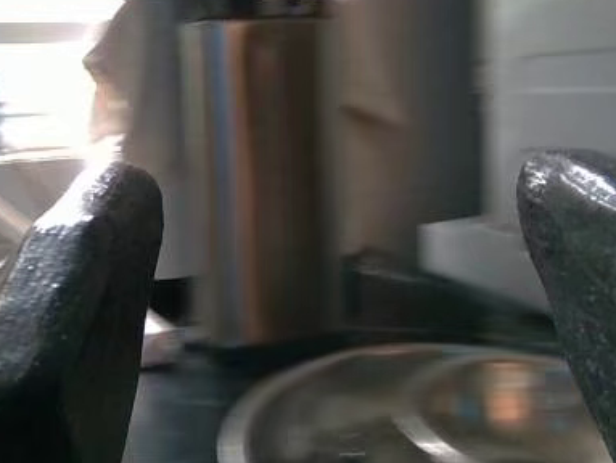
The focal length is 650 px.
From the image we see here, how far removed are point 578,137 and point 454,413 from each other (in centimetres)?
31.6

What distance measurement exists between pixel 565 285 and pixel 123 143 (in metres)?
0.436

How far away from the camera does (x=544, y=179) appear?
0.094 meters

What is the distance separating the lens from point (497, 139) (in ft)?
1.972

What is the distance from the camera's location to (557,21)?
53.2 centimetres

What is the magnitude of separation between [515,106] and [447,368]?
0.338 metres

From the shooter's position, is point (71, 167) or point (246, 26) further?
point (71, 167)

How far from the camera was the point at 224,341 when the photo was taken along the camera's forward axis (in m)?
0.435

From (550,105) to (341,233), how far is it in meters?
0.232

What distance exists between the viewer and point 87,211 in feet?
0.236

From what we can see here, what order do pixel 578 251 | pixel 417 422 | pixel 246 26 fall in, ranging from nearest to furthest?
pixel 578 251 < pixel 417 422 < pixel 246 26

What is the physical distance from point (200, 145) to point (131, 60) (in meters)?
0.104

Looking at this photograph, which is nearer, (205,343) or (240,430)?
(240,430)

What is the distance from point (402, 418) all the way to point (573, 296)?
26.4 cm

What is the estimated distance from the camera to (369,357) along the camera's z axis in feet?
1.213

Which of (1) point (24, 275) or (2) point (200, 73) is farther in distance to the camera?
(2) point (200, 73)

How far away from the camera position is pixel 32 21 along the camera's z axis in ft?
1.898

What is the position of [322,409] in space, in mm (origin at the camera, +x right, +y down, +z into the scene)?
(6, 90, 338)

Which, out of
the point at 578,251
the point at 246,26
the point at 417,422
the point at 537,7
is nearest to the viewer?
the point at 578,251

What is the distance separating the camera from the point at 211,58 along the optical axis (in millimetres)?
411

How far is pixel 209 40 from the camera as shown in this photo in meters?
0.408

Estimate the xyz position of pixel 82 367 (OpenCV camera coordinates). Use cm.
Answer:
(-2.1, 1.3, 6.0)

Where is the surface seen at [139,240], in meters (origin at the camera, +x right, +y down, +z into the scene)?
(-0.022, 0.001, 0.080)
